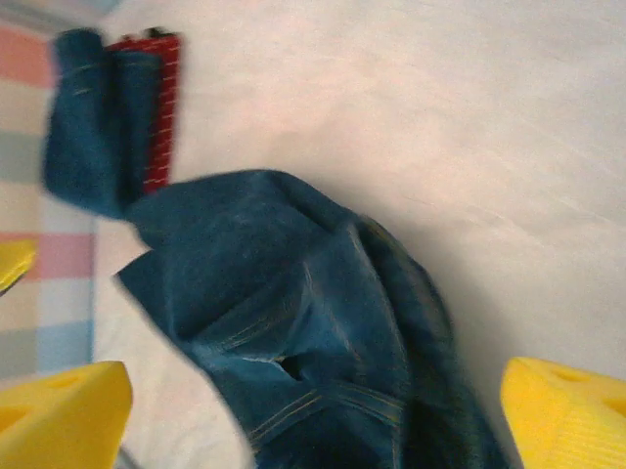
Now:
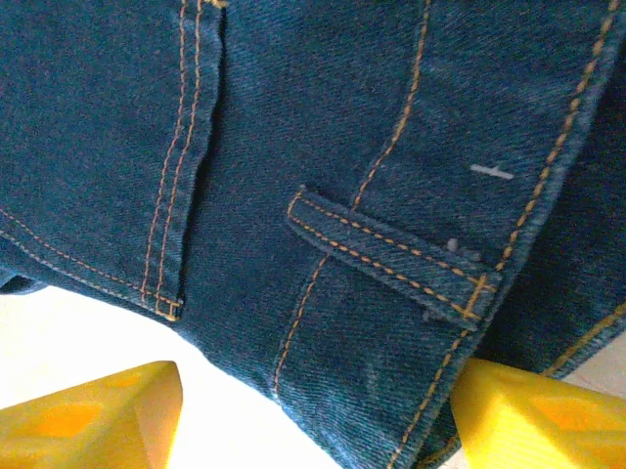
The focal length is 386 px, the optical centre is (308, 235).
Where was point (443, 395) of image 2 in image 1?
moved
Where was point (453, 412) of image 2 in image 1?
on the gripper
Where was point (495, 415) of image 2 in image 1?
on the gripper
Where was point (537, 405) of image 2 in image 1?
on the gripper
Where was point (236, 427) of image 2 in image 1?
out of view
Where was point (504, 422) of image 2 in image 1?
on the gripper
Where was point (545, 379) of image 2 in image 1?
on the gripper
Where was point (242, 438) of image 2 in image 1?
out of view
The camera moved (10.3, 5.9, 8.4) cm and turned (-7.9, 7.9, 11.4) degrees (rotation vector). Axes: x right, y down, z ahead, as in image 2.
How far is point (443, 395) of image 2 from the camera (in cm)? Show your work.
Same point in image 1: it moved, so can't triangulate
Estimated depth ≈ 8.0 cm
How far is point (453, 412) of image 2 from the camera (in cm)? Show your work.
Same point in image 1: it moves with the camera, so can't triangulate
Estimated depth ≈ 9.2 cm
